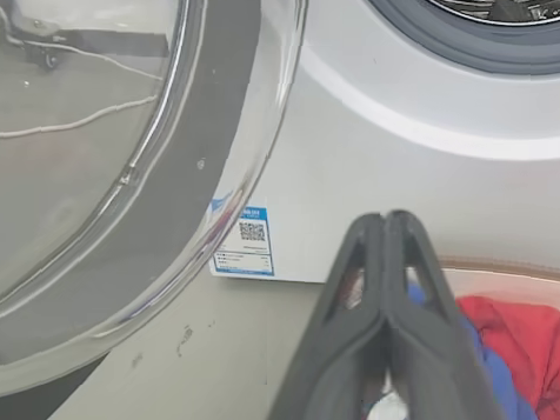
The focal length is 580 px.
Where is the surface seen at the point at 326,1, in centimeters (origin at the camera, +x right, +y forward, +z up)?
(3.7, 47.4, 17.2)

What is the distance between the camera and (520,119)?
500 millimetres

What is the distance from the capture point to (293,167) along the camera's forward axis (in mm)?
578

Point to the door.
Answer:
[241,19]

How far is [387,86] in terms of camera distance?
512 mm

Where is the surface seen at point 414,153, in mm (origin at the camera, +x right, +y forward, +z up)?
(125, 532, 53)

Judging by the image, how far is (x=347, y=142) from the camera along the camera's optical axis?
0.542 metres

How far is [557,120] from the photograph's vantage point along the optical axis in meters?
0.492

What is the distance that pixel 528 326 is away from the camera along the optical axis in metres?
0.486

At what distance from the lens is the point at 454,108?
1.674 ft

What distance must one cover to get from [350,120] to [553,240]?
0.256m

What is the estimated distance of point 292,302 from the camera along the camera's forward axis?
27.94 inches
